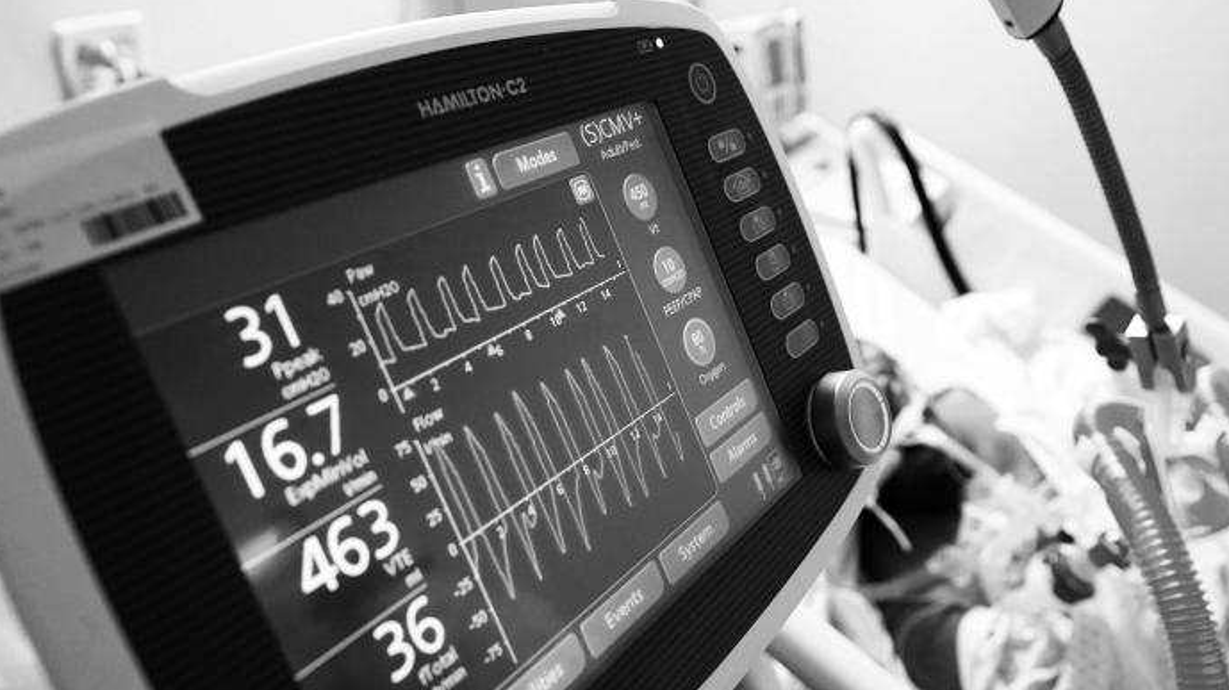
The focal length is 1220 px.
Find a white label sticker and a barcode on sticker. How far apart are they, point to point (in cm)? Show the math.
White label sticker: at (25, 218), depth ≈ 30.2 cm
Barcode on sticker: at (132, 218), depth ≈ 32.2 cm
Gap in the image plane ≈ 1.8 cm
Depth gap = 32.2 − 30.2 = 2.0 cm
Total distance = √(gap in the image plane² + depth gap²) = √(1.8² + 2.0²) = 2.7 cm
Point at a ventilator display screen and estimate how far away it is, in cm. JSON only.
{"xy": [462, 437], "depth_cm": 39.4}
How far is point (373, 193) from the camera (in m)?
0.383
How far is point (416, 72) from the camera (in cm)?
40.0
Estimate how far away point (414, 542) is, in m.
0.376
